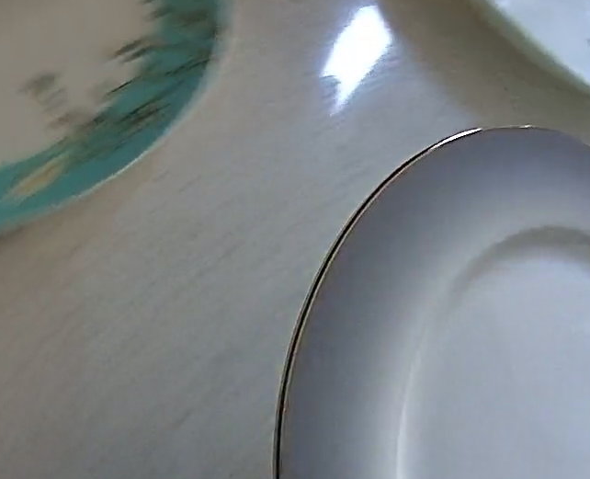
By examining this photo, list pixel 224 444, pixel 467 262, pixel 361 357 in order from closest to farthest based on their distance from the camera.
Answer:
1. pixel 361 357
2. pixel 467 262
3. pixel 224 444

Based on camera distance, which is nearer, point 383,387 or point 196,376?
point 383,387

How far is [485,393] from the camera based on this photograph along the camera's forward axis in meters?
0.134

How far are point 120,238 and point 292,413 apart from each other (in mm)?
99

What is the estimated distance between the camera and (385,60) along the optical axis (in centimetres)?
25.1

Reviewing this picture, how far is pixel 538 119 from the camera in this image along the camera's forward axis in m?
0.276

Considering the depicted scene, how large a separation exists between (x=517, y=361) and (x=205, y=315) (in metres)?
0.098

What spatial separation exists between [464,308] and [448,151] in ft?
0.134

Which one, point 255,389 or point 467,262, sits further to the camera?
point 255,389

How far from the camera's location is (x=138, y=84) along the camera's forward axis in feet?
0.651

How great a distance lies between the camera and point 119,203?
18.6 cm

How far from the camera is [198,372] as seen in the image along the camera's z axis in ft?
0.569

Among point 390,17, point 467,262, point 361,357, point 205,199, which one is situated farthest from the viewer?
point 390,17

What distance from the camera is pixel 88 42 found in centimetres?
20.2

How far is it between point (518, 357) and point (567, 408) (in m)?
0.024

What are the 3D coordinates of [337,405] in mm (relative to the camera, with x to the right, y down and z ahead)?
(9, 34, 113)

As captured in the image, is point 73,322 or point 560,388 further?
point 73,322

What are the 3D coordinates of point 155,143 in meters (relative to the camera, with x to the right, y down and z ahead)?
(-0.045, -0.033, 0.181)

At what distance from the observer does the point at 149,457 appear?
158 mm

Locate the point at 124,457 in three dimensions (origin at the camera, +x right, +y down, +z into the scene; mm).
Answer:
(-53, 63, 156)

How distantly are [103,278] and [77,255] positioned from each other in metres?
0.012

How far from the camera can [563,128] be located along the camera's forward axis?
0.925 ft

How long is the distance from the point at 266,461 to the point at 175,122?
0.115 metres
